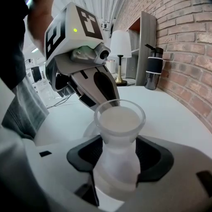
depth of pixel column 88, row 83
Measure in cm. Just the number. 8.7
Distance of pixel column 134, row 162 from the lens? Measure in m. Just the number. 0.084
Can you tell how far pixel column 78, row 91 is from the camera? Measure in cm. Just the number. 9.7
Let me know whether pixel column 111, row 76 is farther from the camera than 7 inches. Nope
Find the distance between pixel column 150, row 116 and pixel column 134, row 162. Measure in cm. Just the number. 14.1
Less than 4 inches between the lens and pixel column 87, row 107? Nope
